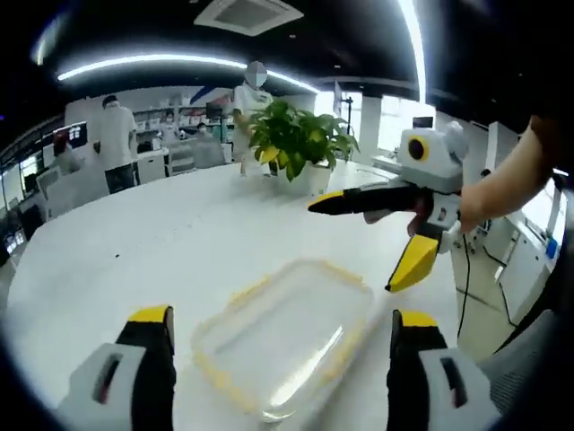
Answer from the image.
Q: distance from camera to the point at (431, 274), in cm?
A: 30.8 centimetres.
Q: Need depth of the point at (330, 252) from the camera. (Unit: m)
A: 0.367 metres.
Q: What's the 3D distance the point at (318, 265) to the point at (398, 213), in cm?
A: 45.9 centimetres.
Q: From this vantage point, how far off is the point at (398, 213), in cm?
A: 60.2 centimetres.
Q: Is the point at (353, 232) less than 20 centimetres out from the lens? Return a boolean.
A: False
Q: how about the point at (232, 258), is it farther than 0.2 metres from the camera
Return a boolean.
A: True
